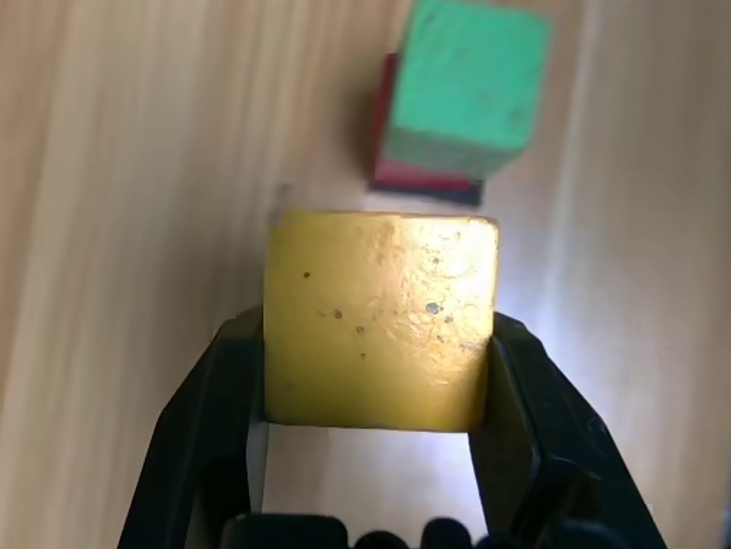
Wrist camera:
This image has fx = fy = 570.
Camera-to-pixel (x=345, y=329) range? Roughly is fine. Depth: 4 inches.
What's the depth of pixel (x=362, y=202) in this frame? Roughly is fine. Maybe 10 inches.
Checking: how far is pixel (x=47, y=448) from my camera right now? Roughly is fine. I'd estimate 9 inches.
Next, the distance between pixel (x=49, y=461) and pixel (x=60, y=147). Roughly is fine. Around 5 inches.
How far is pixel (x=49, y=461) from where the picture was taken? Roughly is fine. Close to 9 inches.
